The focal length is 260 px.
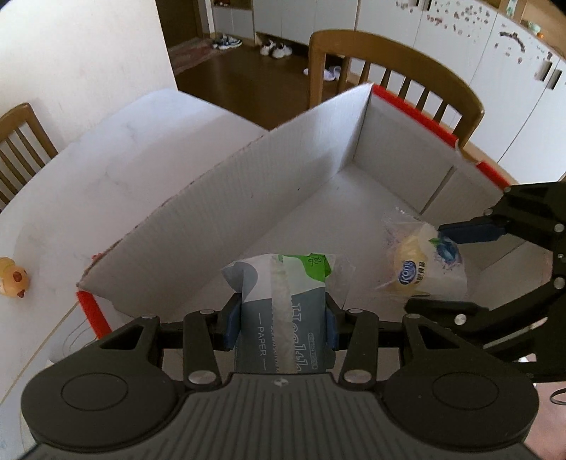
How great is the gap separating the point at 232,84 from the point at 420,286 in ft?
6.215

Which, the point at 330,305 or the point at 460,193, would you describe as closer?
the point at 330,305

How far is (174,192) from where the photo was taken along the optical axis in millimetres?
257

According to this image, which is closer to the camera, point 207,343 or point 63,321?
point 207,343

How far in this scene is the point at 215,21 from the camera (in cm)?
185.7

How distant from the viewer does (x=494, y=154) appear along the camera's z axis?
47.75 inches

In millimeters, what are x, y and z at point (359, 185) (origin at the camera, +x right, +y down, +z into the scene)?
(80, -52, 261)

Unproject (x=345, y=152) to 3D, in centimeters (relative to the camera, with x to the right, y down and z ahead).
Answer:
(6.2, -8.3, 24.5)

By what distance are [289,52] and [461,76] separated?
1.368m

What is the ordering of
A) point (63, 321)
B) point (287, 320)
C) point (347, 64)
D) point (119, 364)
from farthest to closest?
point (347, 64)
point (63, 321)
point (287, 320)
point (119, 364)

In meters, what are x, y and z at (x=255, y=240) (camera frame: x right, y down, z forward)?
(-0.023, 0.004, 0.225)

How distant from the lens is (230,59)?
72.42 inches

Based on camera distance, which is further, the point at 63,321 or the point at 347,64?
the point at 347,64

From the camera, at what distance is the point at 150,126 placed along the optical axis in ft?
1.015

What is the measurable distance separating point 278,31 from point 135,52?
1.371 m

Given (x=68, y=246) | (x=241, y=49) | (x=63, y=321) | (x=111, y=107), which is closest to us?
(x=63, y=321)

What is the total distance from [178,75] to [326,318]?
2232 mm

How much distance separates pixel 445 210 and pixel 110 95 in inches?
45.84

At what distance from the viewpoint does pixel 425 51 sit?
1.085 metres

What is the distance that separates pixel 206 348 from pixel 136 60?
3.857ft

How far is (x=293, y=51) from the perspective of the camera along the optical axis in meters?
1.808

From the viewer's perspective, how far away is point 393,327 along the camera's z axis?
0.090 meters

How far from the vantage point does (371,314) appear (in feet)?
0.315
